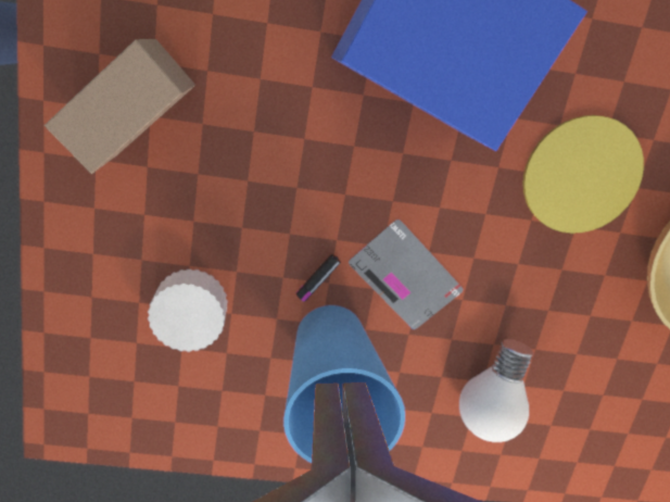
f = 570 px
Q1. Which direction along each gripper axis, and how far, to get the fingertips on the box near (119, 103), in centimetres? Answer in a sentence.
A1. Move the gripper 11.5 centimeters left, 4.2 centimeters up and 25.2 centimeters forward.

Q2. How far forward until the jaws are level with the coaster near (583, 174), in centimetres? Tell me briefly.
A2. 31.4 centimeters from the fingertips.

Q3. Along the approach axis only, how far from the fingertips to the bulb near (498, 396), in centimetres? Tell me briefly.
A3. 27.1 centimeters from the fingertips.

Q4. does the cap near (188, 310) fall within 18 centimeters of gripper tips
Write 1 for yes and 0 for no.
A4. 0

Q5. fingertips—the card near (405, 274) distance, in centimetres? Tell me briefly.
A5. Something like 34.1 centimeters.

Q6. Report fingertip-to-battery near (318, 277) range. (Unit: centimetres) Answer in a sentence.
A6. That's about 32.0 centimeters.

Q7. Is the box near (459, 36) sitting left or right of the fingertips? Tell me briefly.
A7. My answer: right.

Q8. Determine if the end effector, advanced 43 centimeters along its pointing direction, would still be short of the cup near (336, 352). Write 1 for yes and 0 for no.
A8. 0

